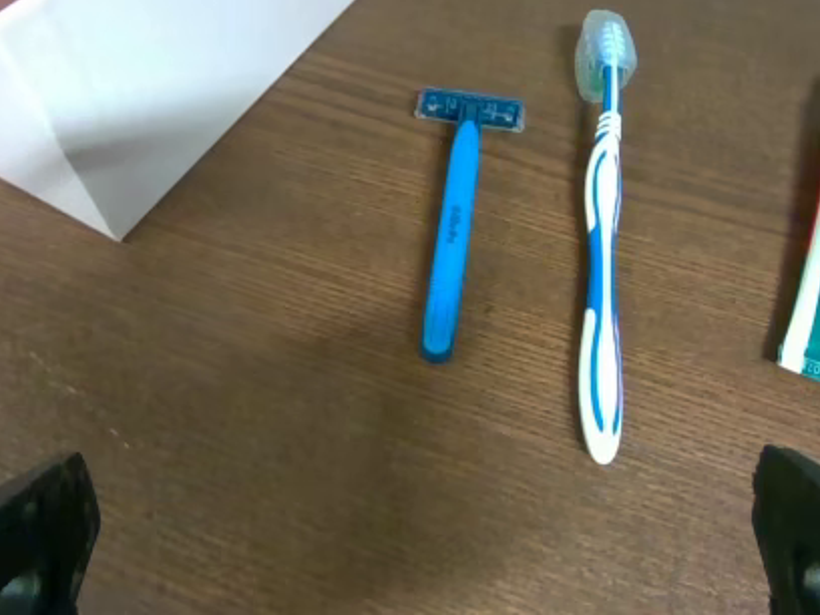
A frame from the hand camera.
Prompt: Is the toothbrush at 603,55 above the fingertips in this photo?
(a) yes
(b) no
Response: a

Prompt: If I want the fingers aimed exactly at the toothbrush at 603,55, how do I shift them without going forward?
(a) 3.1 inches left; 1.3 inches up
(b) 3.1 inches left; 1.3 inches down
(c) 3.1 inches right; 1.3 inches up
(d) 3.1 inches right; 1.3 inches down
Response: c

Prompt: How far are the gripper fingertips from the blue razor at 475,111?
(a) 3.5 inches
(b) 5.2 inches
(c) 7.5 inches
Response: c

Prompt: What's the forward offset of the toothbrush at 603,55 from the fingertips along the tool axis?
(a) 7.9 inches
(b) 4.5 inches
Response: a

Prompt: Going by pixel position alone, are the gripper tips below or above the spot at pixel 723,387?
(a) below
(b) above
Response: a

